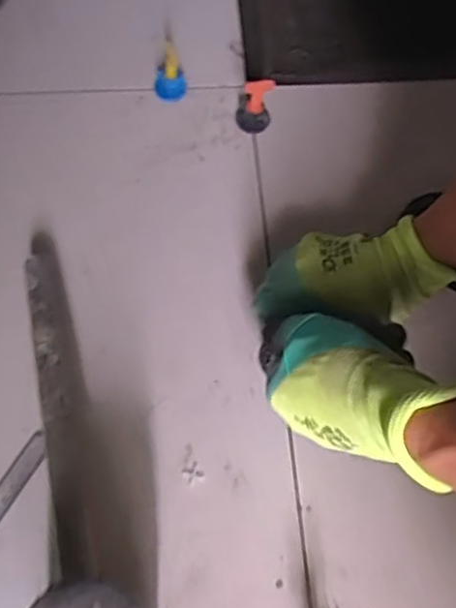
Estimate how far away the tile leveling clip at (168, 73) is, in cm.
61.7
